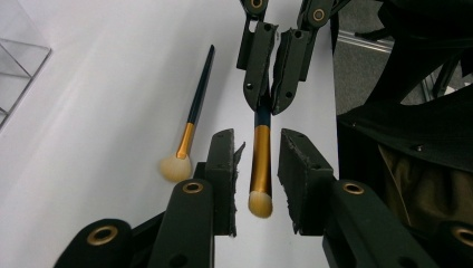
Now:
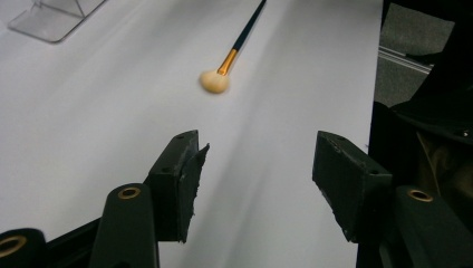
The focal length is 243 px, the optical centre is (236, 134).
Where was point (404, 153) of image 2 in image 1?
[370, 171]
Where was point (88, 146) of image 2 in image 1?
out of view
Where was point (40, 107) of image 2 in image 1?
out of view
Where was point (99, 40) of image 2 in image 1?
[33, 141]
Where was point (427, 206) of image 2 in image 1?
on the gripper
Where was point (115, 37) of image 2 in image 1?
[51, 132]
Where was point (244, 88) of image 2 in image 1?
hidden
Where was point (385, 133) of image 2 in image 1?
[351, 153]
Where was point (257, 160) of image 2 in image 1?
[235, 251]
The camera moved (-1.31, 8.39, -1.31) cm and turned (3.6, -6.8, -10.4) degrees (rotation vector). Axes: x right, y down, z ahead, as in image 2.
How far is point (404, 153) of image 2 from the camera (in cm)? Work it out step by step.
Same point in image 1: (370, 171)
Lens distortion: small
With the camera's turn undone = (370, 171) rotated by (-3.6, 6.8, 10.4) degrees = (401, 219)
Parallax in y = 219 − 153 = 66 px
Pixels from centre = 219 − 134 = 85 px
Depth = (focal length × move down − pixels from centre × move ahead) ÷ parallax = (243 × 8.39 − 85 × (-1.31)) ÷ 66 = (2038.77 − (-111.35)) ÷ 66 = 2150.12 ÷ 66 = 32.6 cm
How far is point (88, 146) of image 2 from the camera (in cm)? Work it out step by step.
Same point in image 1: out of view, so can't triangulate
Depth ≈ 18.8 cm
